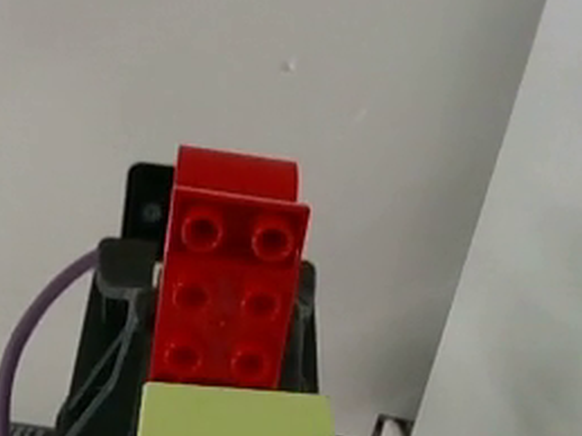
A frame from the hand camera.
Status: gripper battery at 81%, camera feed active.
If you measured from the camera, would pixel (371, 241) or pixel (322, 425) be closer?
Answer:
pixel (322, 425)
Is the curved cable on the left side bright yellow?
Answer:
No, the curved cable on the left is purple.
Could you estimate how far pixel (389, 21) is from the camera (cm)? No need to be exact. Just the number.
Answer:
72
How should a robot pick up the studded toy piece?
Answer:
Grip it gently by its opposite sides
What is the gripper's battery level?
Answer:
81%
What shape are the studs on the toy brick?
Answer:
Round, like short cylinders
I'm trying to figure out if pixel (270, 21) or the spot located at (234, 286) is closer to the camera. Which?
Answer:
spot located at (234, 286)
